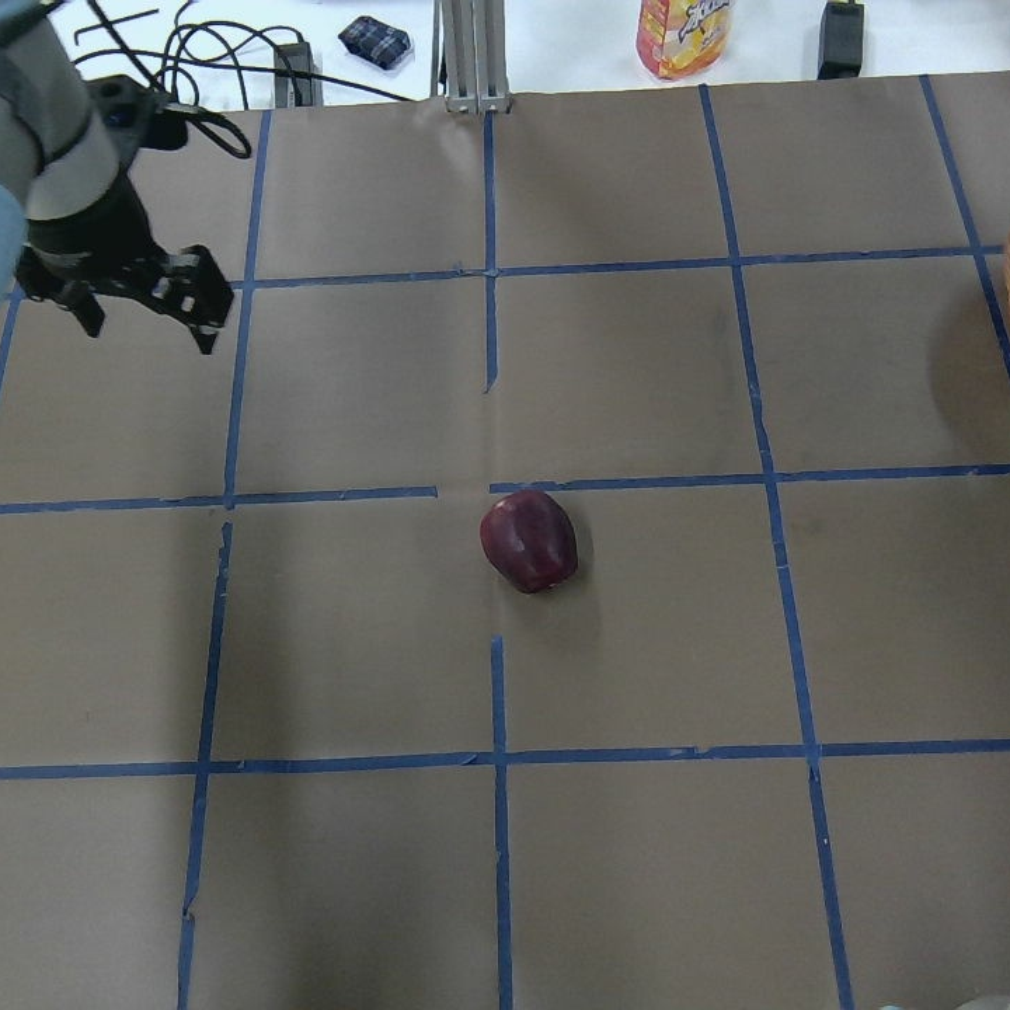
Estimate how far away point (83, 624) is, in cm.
85.6
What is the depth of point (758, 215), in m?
0.994
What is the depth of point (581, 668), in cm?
81.0
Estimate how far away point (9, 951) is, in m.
0.745
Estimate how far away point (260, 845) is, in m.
0.768
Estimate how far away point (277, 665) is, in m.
0.830
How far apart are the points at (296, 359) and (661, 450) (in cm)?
36.0
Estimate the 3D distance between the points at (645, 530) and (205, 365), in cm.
45.1
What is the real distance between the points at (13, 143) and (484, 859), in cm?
57.7
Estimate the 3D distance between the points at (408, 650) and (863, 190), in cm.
65.4
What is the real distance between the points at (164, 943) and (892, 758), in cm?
57.9
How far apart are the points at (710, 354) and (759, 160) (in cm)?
24.7
